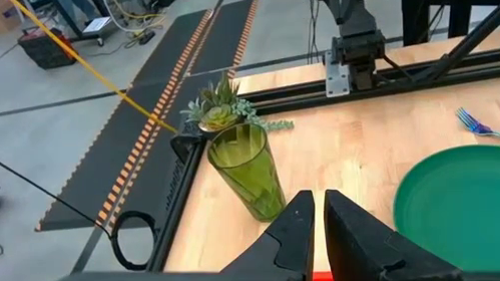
Prompt: Give the horizontal offset in the image from the fingertips to the cup. (Unit: meters)
Response: left 0.058 meters

Prompt: How far ahead along the tool axis is the cup from the TCP? (Unit: meters)
Response: ~0.350 meters

